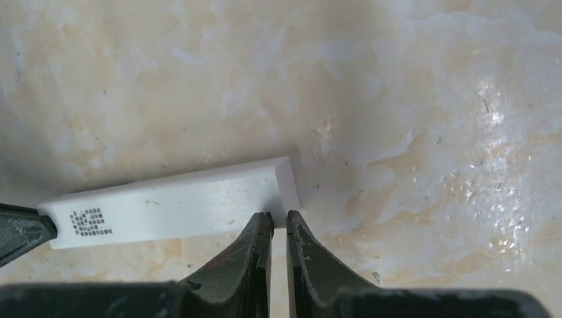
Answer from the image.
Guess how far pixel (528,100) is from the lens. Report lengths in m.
About 0.131 m from the camera.
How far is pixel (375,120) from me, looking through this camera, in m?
Close to 0.151 m.
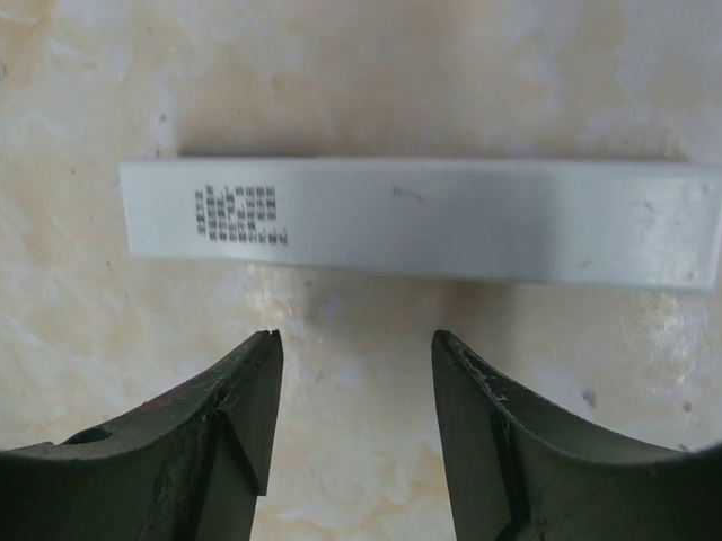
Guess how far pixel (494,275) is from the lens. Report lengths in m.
About 0.117 m from the camera.
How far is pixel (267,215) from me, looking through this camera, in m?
Close to 0.129 m.
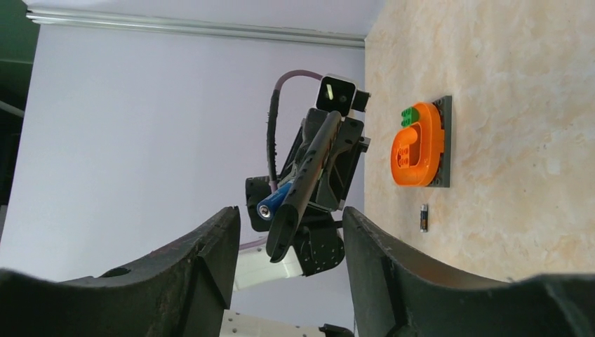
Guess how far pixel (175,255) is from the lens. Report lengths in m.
About 0.085 m from the camera.
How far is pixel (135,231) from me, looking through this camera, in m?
Close to 0.793 m.
